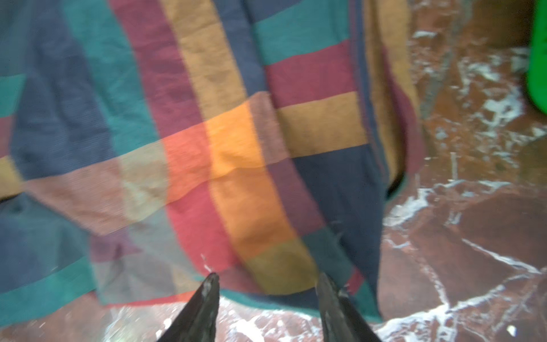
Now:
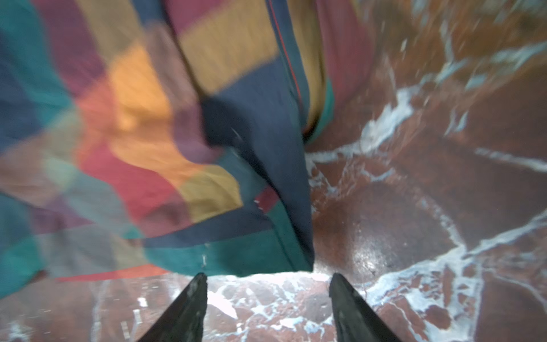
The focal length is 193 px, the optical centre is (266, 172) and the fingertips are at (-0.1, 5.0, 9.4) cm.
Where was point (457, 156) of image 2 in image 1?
[451, 241]
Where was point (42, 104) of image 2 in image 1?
[126, 133]
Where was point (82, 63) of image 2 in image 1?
[180, 108]
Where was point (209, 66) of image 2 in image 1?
[303, 136]
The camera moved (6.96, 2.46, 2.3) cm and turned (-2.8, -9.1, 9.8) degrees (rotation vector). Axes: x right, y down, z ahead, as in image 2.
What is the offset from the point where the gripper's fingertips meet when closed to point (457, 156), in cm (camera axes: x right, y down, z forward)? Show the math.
Match in image 1: (451, 241)
Lens distortion: small
Without the rotation = (451, 241) rotated by (2.8, 9.1, -9.8) degrees = (528, 202)
Shift in x = 528 - 457 = 71 px
Pixels from centre = 528 - 266 = 262 px
Depth = (focal length * move right - pixels from centre * move ahead) / shift = (193 * 6.96 - 262 * 2.3) / 71 = (1343.28 - 602.6) / 71 = 740.68 / 71 = 10.4 cm
Right of the camera = (x - centre x) * depth / focal length = (457 - 266) * 10.4 / 193 = 10.3 cm
Down from the camera = (y - centre y) * depth / focal length = (156 - 172) * 10.4 / 193 = -0.9 cm
Offset = (right, down, depth) - fingertips = (10.3, -0.9, 10.4) - (-0.1, 5.0, 9.4) = (10.4, -5.9, 1.0) cm
Between the fingers? no
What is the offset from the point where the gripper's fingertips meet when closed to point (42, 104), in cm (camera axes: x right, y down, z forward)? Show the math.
Match in image 1: (126, 133)
Lens distortion: small
Without the rotation = (126, 133) rotated by (2.8, 9.1, -9.8) degrees = (163, 147)
Shift in x = 163 - 42 = 121 px
Pixels from centre = 163 - 266 = -103 px
Depth = (focal length * move right - pixels from centre * move ahead) / shift = (193 * 6.96 - (-103) * 2.3) / 121 = (1343.28 - (-236.9)) / 121 = 1580.18 / 121 = 13.1 cm
Right of the camera ~ -15.2 cm
Down from the camera ~ -4.4 cm
Offset = (right, down, depth) - fingertips = (-15.2, -4.4, 13.1) - (-0.1, 5.0, 9.4) = (-15.1, -9.4, 3.7) cm
Between the fingers? no
